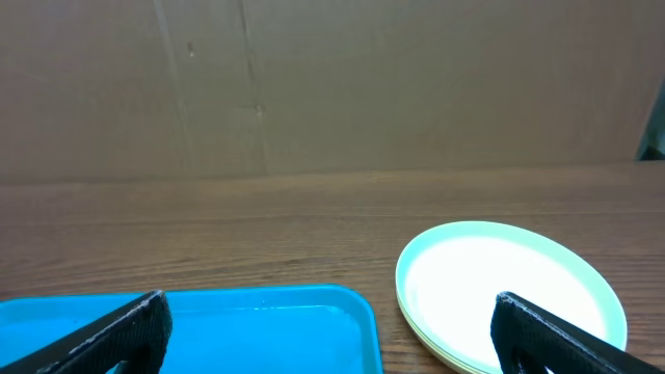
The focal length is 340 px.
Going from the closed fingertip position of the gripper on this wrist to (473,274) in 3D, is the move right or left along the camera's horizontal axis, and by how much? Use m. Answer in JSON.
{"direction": "right", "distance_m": 0.151}

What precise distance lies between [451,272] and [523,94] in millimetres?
374

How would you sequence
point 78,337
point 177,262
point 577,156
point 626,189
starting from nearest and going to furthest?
point 78,337
point 177,262
point 626,189
point 577,156

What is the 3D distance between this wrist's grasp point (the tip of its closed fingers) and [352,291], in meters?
0.245

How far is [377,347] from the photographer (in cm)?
27.0

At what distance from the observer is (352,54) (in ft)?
1.812

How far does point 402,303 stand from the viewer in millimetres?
300

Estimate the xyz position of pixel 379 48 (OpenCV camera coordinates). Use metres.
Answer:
(0.081, -0.223, 0.545)

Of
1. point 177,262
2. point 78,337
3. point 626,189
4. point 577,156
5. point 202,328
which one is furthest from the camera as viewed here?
point 577,156

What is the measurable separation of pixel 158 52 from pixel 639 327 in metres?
0.719

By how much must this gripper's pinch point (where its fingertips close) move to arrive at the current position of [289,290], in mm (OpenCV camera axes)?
(-40, 71, 246)

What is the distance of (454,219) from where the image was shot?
463mm

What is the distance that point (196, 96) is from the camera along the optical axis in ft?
1.967

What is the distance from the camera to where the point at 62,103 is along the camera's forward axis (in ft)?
2.047

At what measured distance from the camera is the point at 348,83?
57.2 cm

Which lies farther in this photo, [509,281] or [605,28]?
[605,28]

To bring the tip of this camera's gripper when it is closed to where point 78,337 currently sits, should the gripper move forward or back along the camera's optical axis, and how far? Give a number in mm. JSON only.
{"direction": "back", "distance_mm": 29}

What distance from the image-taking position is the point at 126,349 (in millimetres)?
76

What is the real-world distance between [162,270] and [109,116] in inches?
15.06

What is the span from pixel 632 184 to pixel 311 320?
1.779 feet

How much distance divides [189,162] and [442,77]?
0.488 m

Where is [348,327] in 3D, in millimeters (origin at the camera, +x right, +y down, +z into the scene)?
(18, 131, 310)

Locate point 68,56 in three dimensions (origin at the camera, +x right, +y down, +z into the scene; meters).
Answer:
(-0.459, -0.227, 0.586)

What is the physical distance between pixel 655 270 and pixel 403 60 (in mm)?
417

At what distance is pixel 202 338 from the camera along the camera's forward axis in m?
0.308

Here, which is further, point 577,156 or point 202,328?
point 577,156
